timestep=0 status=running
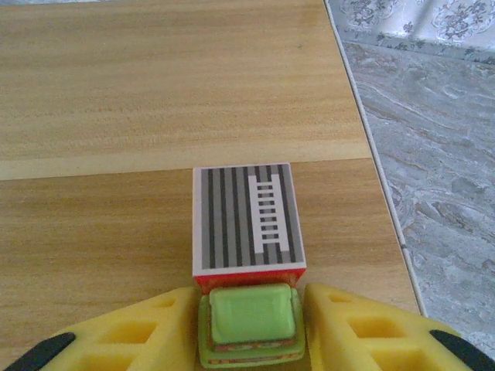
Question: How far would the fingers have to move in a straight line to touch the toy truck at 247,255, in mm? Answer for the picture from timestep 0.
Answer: 31 millimetres

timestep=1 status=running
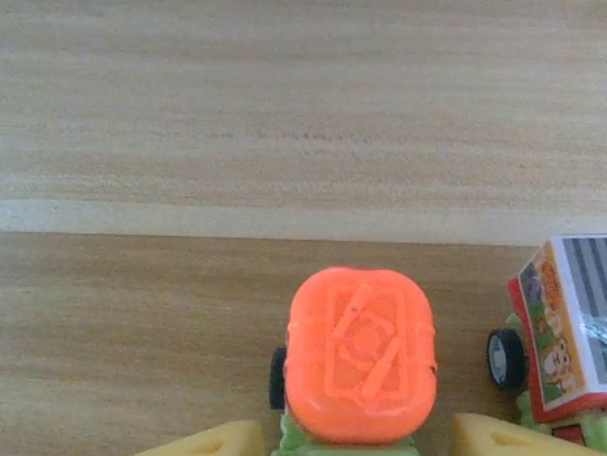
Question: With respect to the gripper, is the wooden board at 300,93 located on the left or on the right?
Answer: Left

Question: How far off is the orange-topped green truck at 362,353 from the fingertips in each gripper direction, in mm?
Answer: Right: 1 millimetre / up: 21 millimetres / back: 2 millimetres

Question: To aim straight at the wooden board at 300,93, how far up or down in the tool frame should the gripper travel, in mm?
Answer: Up: 49 millimetres

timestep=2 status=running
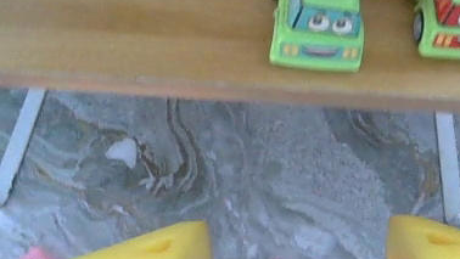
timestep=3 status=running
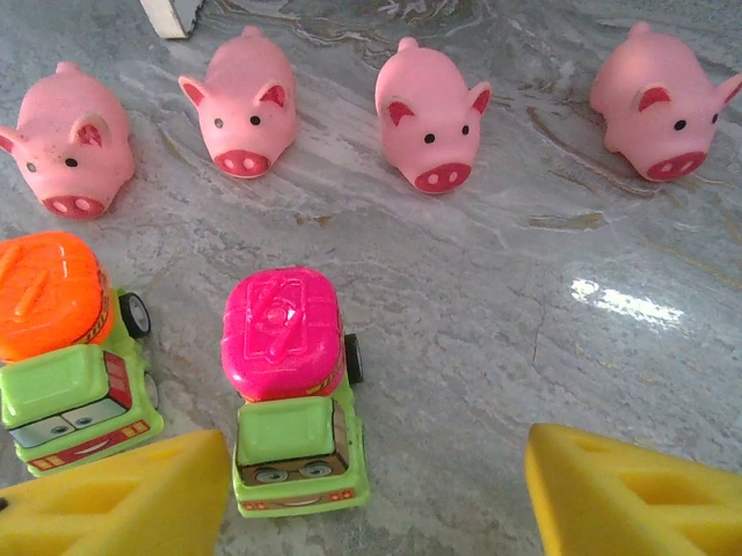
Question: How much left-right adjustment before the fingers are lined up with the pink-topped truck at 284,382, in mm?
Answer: Left: 19 millimetres

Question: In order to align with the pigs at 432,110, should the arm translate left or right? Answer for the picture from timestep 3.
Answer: Right

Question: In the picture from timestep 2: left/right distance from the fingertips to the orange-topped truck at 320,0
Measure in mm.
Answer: Right: 7 millimetres

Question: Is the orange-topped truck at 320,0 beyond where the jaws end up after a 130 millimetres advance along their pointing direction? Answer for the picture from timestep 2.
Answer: No

